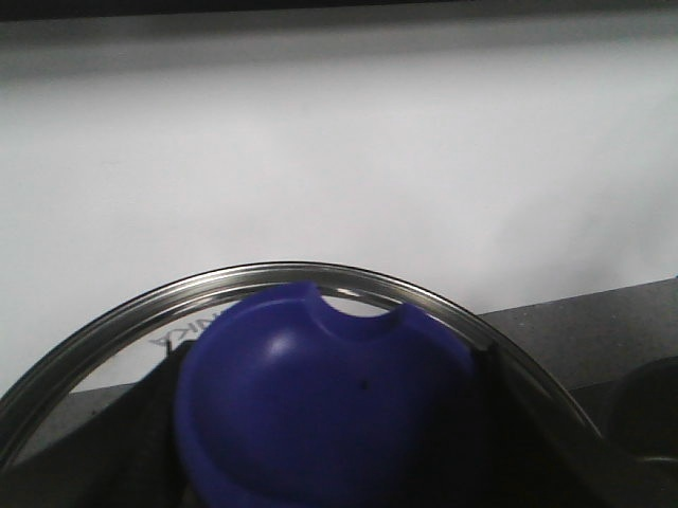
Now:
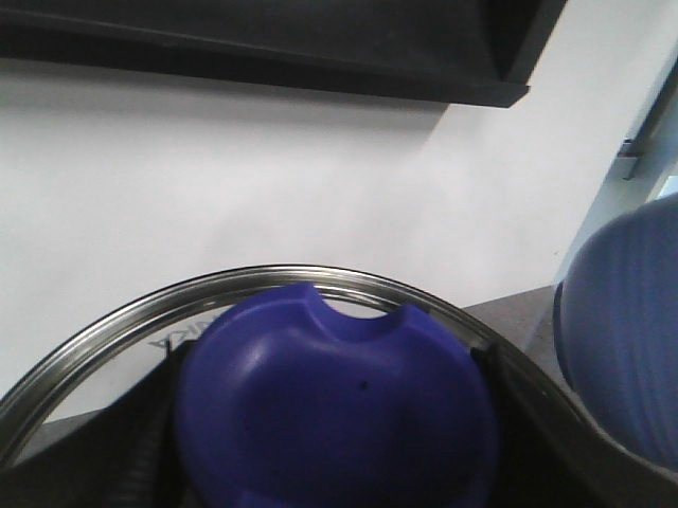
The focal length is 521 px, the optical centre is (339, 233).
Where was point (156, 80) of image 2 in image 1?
[427, 13]
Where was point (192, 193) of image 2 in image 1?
[457, 129]
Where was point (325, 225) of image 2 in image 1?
[600, 158]
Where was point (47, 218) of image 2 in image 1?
[332, 162]
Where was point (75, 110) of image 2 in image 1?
[355, 55]
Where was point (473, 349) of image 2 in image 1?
on the gripper
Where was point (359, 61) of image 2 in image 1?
out of view
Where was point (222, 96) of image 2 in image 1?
[492, 20]
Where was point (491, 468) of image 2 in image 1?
on the gripper
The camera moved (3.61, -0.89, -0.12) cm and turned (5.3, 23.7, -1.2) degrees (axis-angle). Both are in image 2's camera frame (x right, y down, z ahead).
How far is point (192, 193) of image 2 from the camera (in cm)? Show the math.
Match in image 1: (457, 129)
Lens distortion: small
Corrected for the turn = (457, 129) rotated by (-5.3, -23.7, 1.2) degrees = (240, 180)
Disparity in x = 240 - 192 = 48 px
Pixels from centre = 240 - 339 = -99 px
Depth = (focal length × move right - pixels from centre × move ahead) / disparity = (521 × 3.61 - (-99) × (-0.12)) / 48 = (1880.81 - 11.88) / 48 = 1868.93 / 48 = 38.9 cm
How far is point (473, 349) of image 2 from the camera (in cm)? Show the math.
Match in image 1: it moves with the camera, so can't triangulate
Estimated depth ≈ 10.9 cm
